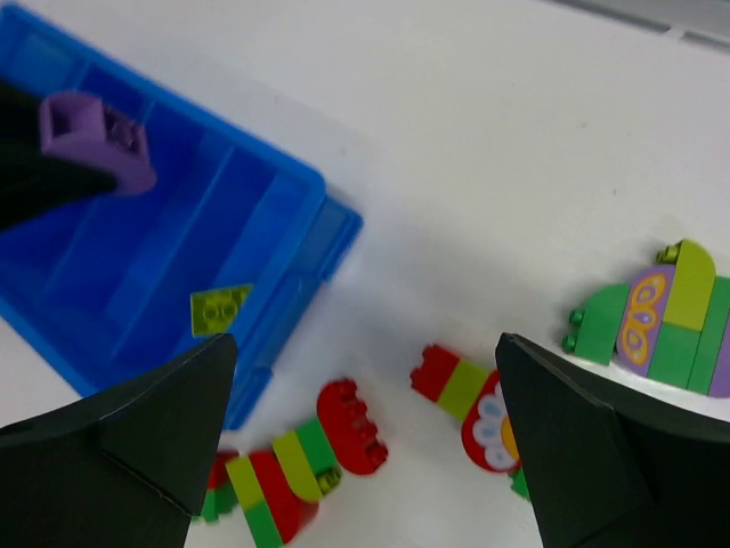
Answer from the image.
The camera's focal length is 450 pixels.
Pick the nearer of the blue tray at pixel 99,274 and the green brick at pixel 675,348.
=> The green brick.
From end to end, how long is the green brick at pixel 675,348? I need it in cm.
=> 3.1 centimeters.
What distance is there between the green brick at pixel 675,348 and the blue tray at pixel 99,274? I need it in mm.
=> 415 millimeters.
